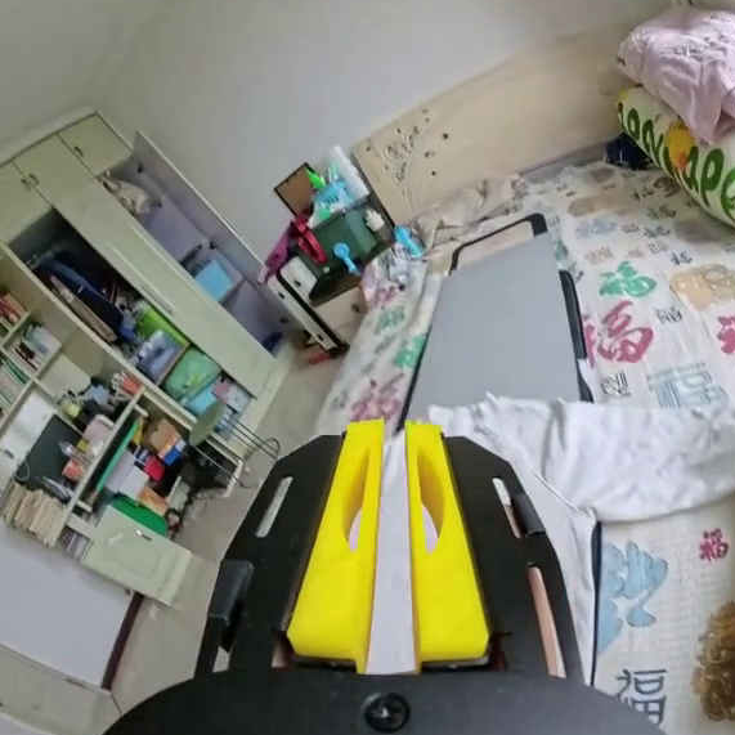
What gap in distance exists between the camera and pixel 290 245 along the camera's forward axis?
94.84 inches

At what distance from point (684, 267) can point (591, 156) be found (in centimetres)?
122.2

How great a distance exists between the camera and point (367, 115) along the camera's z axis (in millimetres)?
1981

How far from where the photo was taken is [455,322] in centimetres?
120.9

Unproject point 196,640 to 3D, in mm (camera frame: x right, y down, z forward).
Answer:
(-1056, 1535, 1612)

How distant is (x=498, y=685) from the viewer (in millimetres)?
38

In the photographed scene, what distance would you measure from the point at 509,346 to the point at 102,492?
269.2cm

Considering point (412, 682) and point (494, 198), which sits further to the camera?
point (494, 198)

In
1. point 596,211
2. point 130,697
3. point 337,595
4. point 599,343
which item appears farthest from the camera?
point 130,697

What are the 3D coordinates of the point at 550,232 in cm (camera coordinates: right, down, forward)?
(68.5, -54.4, 126.9)

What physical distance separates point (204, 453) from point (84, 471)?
85.5cm

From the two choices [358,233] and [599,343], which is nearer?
[599,343]

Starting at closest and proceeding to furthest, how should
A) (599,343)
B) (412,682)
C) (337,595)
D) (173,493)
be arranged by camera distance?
(412,682) < (337,595) < (599,343) < (173,493)

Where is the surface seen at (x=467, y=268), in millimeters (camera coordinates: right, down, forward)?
(402, -414, 1450)

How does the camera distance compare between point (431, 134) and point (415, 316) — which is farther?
point (431, 134)

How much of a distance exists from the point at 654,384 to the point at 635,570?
380 mm

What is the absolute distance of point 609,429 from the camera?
596 millimetres

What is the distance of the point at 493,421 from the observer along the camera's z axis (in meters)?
0.769

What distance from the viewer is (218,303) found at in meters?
2.929

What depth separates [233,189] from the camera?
2.604m

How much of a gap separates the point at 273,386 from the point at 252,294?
0.907 metres

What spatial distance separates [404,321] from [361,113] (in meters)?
1.471

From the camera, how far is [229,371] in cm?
287.9
